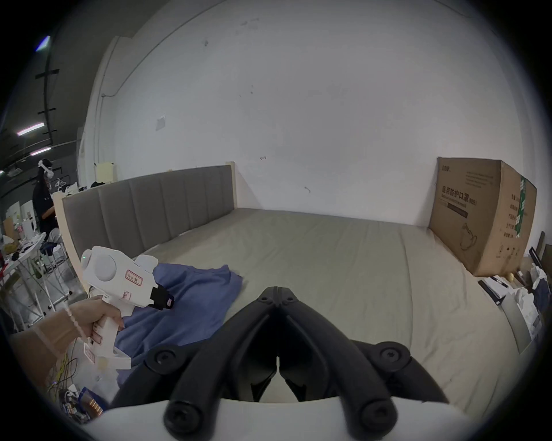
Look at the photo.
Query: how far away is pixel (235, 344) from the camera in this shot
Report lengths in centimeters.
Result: ~5 cm
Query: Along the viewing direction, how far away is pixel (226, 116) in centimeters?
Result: ~112 cm
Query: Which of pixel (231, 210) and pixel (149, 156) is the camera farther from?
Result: pixel (149, 156)
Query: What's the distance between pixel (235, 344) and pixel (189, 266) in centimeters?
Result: ~53 cm
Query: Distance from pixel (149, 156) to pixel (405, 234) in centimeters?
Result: ~272 cm
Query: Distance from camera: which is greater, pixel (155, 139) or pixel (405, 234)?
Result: pixel (155, 139)
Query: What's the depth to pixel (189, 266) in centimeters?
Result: ~49 cm
